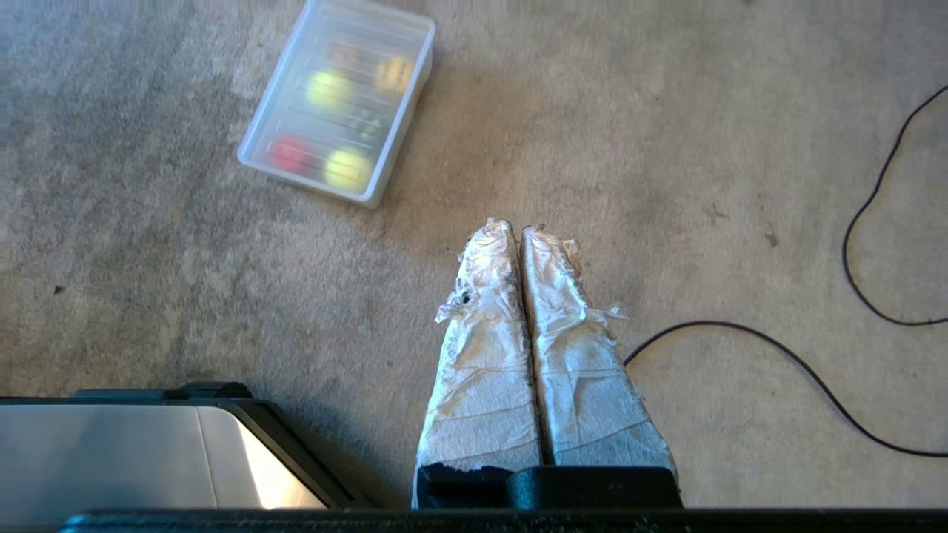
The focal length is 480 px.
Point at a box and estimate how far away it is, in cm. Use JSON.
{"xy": [255, 143], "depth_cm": 61.1}
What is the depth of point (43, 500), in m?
0.378
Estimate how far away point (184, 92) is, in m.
0.702
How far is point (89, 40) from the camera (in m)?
0.725
